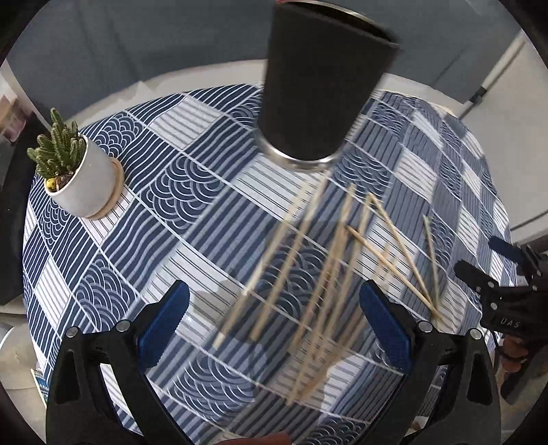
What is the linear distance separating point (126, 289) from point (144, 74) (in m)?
0.33

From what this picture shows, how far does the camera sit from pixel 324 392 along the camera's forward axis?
0.16m

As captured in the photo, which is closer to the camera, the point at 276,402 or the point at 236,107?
the point at 276,402

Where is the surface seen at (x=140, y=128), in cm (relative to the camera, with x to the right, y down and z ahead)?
(-17.8, -12.7, 22.1)

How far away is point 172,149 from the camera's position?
0.22 metres

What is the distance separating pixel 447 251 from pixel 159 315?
0.34 meters

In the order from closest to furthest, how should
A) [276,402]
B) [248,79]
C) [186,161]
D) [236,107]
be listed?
[276,402], [186,161], [236,107], [248,79]

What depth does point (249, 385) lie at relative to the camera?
6.10 inches

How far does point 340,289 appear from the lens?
0.637 feet

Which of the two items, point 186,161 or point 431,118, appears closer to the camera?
point 186,161

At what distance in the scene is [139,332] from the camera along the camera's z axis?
62 mm

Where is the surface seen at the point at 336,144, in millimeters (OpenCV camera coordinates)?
(66, -84, 207)

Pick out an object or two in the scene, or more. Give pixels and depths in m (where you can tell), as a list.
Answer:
- blue patterned tablecloth [154, 212]: 0.194 m
- white pot [79, 178]

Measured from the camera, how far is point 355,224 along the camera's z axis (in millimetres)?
218

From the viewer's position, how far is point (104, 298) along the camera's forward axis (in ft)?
0.52

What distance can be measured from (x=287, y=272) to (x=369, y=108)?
0.958 feet

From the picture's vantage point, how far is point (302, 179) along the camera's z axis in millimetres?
226

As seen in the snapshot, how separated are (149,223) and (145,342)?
158 millimetres
